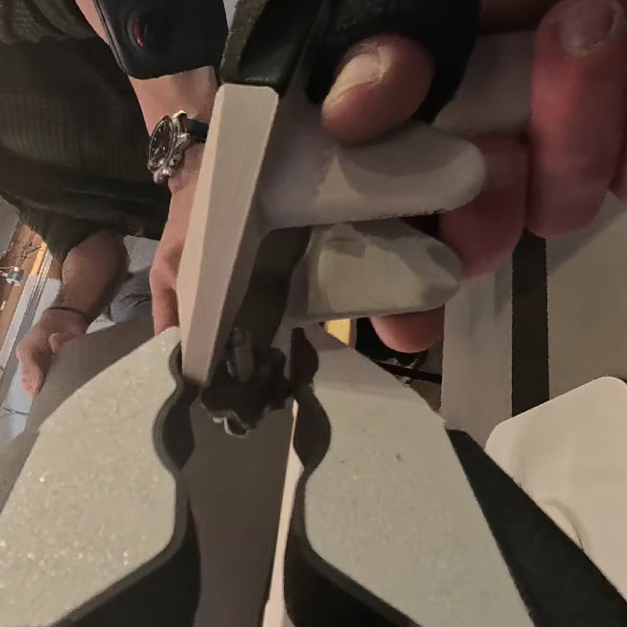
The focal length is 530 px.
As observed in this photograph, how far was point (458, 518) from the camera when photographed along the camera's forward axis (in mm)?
77

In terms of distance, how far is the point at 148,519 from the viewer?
70 millimetres

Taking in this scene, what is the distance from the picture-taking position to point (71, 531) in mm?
67

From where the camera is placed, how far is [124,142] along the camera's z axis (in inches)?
29.40

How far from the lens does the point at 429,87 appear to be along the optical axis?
129mm

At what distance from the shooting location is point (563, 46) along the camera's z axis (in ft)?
0.465

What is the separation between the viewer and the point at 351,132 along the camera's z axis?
0.125m
